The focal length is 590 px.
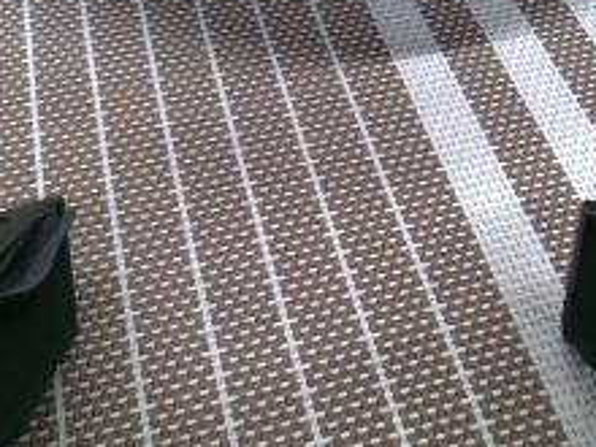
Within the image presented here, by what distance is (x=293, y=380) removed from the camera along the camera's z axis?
97mm

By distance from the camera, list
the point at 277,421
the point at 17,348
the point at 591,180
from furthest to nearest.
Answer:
1. the point at 591,180
2. the point at 277,421
3. the point at 17,348

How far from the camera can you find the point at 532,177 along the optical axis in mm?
116

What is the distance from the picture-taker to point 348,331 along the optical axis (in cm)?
10.1

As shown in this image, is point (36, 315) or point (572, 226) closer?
point (36, 315)

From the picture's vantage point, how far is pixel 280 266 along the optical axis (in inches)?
4.16

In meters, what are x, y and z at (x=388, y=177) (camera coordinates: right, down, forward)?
(0.017, -0.009, 0.115)

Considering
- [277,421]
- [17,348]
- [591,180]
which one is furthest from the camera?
[591,180]

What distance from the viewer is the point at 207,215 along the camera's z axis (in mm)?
109

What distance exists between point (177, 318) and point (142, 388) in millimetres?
13

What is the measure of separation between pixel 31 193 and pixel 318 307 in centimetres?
5.8

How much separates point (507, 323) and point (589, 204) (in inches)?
1.08

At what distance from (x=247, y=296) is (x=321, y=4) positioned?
7.2cm

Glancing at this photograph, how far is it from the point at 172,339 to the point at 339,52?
71 millimetres

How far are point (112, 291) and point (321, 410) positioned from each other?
0.134 ft

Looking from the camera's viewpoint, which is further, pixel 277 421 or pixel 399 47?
pixel 399 47

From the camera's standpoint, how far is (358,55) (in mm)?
128

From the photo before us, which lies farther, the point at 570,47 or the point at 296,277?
the point at 570,47

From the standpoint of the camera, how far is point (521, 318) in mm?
104

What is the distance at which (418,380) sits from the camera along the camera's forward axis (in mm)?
98

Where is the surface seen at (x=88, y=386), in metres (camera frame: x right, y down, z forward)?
(-0.034, 0.026, 0.095)

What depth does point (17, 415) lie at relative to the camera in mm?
71

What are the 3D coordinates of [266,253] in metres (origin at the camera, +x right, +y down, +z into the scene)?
(-0.006, 0.005, 0.107)
